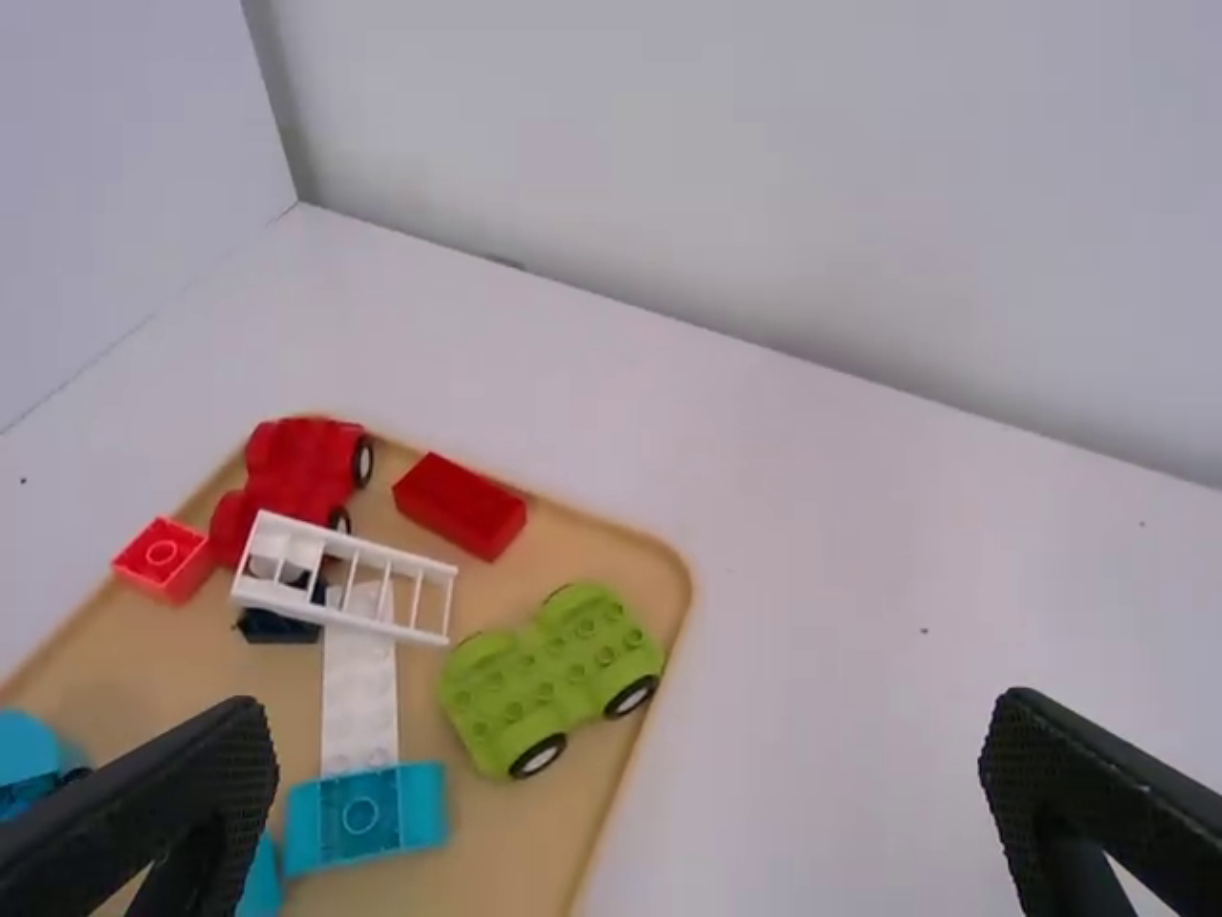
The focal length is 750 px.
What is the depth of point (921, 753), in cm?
34.8
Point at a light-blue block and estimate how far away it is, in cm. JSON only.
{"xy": [405, 810], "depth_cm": 29.1}
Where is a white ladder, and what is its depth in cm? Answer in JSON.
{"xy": [424, 604], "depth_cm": 36.8}
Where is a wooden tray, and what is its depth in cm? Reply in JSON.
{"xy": [556, 818], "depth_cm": 31.5}
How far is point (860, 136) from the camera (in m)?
0.43
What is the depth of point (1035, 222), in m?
0.42
